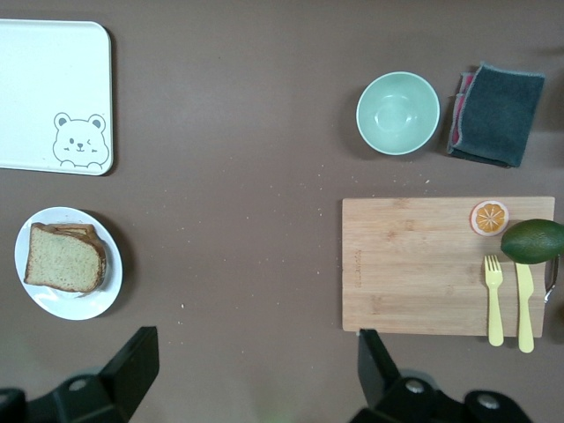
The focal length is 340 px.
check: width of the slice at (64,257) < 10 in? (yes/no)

yes

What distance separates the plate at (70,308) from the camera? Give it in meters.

0.671 m

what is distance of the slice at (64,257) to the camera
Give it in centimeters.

61.4 cm

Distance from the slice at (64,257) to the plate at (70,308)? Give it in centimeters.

12.6 cm

